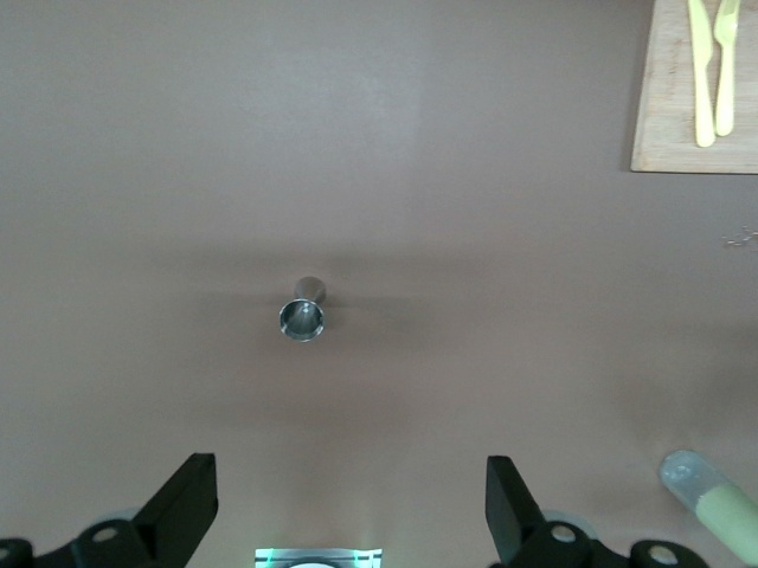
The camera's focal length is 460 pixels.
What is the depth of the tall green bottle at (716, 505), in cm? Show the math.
Physical span: about 7.0 cm
Edge pixels: (701, 522), (735, 485)
Apparent span = sqrt((735 - 701)^2 + (522 - 485)^2) = 50 px
Depth = focal length * physical span / apparent span = 460 * 7.0 / 50 = 64.4 cm
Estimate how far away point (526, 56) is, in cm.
53.9
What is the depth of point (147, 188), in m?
0.55
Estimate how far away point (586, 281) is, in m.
0.63
